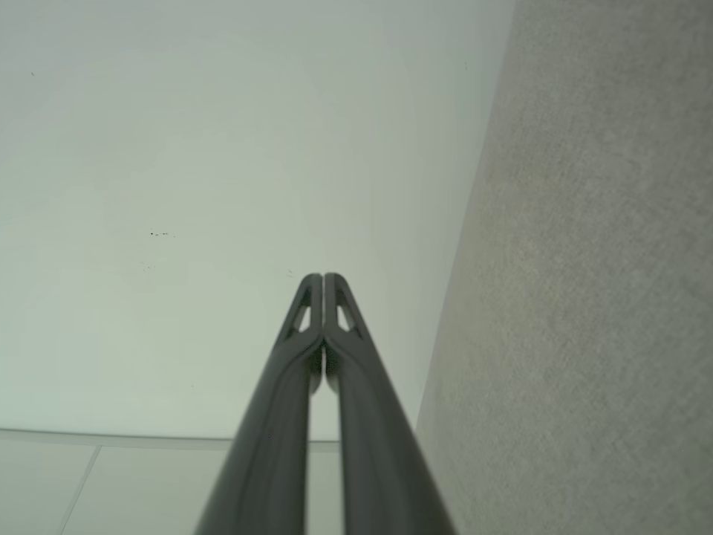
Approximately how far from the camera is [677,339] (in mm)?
152

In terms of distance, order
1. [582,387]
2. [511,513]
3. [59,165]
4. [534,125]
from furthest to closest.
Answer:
[59,165] → [511,513] → [534,125] → [582,387]

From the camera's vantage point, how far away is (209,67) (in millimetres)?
426

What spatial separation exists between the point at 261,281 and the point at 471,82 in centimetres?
41.6

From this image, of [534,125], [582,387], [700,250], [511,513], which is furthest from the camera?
[511,513]

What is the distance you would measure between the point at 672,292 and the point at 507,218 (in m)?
0.13

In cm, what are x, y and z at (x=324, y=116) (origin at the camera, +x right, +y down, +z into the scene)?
(-4.2, -19.7, 46.7)

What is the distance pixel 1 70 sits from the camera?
0.40 metres

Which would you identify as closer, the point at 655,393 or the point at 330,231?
the point at 655,393

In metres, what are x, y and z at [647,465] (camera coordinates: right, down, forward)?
(0.126, 0.086, 0.165)

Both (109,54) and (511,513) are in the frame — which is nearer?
(511,513)

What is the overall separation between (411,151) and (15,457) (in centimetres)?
96.8

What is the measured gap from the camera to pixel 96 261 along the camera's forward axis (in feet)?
1.74

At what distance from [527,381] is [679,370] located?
0.10m

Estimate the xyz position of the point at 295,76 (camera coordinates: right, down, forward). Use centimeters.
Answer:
(-7.5, -23.8, 44.2)

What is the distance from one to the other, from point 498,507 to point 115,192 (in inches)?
22.57

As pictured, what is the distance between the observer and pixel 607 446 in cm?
18.5

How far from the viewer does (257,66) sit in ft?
1.42

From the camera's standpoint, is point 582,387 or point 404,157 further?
point 404,157

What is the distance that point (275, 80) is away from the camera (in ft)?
1.45

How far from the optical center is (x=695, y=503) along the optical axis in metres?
0.14

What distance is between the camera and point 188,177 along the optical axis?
0.49 metres

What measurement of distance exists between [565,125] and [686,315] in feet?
0.39
